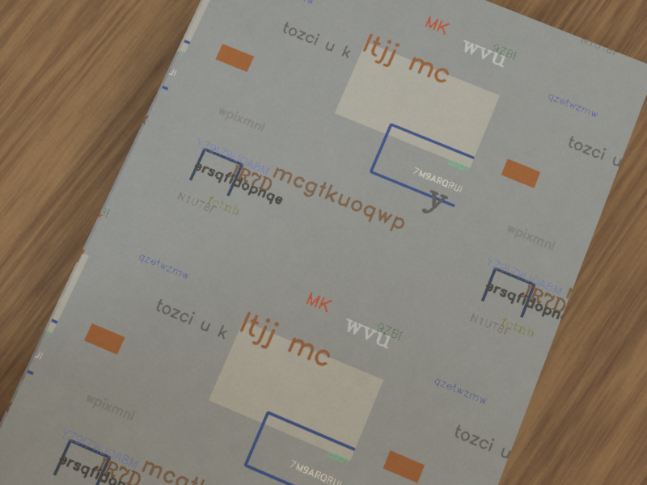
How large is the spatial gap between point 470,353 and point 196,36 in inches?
4.94

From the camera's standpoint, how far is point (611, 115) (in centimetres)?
34.0

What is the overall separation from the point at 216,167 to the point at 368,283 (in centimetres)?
5.7

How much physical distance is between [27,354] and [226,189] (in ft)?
0.262

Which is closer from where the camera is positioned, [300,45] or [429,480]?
[429,480]

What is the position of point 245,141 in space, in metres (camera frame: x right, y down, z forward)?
(-0.023, -0.030, 0.337)

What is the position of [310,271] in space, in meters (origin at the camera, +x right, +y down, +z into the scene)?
(-0.004, 0.008, 0.329)

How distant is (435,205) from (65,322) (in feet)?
0.370

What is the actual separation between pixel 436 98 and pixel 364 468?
11.1 cm

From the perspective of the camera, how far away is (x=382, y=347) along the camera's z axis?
12.79 inches

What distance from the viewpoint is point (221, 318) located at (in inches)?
12.85

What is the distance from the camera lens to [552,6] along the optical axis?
1.210ft

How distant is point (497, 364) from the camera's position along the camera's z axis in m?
0.324

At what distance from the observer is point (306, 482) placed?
31.7 centimetres

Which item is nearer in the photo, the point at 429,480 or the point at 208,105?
the point at 429,480

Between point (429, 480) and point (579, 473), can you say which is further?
point (579, 473)

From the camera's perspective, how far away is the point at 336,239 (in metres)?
0.331

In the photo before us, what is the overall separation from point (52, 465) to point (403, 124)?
14.1 cm

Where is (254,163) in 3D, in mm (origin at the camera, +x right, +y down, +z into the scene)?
(-20, -23, 336)

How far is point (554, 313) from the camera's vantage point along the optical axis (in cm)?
32.7

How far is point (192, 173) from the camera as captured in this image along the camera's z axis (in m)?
0.335
